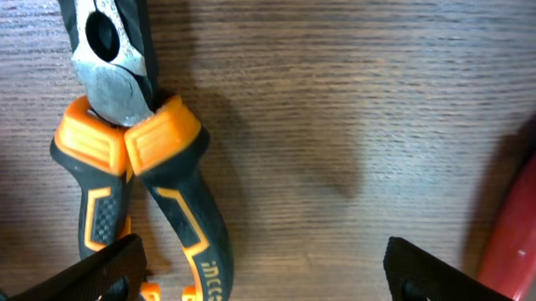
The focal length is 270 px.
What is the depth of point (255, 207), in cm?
11.0
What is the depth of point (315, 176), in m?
0.10
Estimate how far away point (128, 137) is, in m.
0.07
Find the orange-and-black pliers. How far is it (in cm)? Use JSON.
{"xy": [123, 138], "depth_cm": 7.1}
